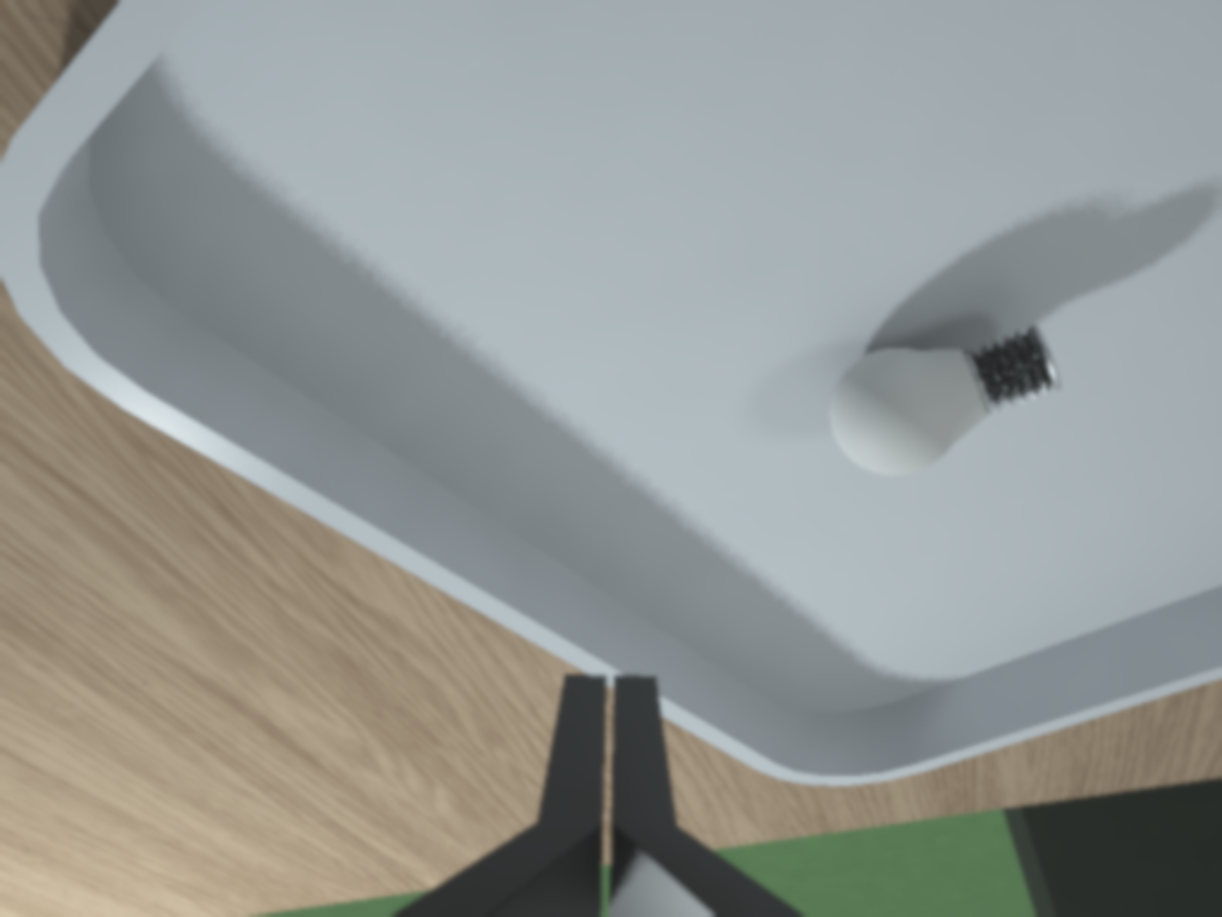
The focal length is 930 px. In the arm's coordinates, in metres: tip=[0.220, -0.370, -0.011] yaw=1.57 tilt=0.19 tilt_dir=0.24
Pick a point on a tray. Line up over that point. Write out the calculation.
Tray: at (671, 325)
Spot straight below the gripper: (598, 336)
Offset right in the picture: about 0.015 m
Offset up in the picture: about 0.002 m
Picture right, in the arm's axes = (cos(yaw), sin(yaw)) = (cos(1.57), sin(1.57)) = (0.001, 1.000)
Picture up, in the arm's axes = (-sin(yaw), cos(yaw)) = (-1.000, 0.001)
Move = offset right * picture right + offset up * picture up = 0.015 * (0.001, 1.000) + 0.002 * (-1.000, 0.001) = (-0.002, 0.015) m
Goal = tip + move = (0.220, -0.370) + (-0.002, 0.015) = (0.218, -0.355) m
Distance to move = sqrt((-0.002)^2 + 0.015^2) = 0.015 m
Lined up to begin with (within 0.02 m)? 0.015 < 0.02, so yes
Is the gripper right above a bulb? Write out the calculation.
Bulb: at (932, 399)
Spot straight below the gripper: (598, 336)
Offset right in the picture: about 0.063 m
Offset up in the picture: about 0.000 m
Picture right, in the arm's axes = (cos(yaw), sin(yaw)) = (cos(1.57), sin(1.57)) = (0.001, 1.000)
Picture up, in the arm's axes = (-sin(yaw), cos(yaw)) = (-1.000, 0.001)
Move = offset right * picture right + offset up * picture up = 0.063 * (0.001, 1.000) + 0.000 * (-1.000, 0.001) = (0.000, 0.063) m
Goal = tip + move = (0.220, -0.370) + (0.000, 0.063) = (0.220, -0.307) m
Distance to move = sqrt(0.000^2 + 0.063^2) = 0.063 m
Lined up (within 0.02 m)? 0.063 >= 0.02, so no
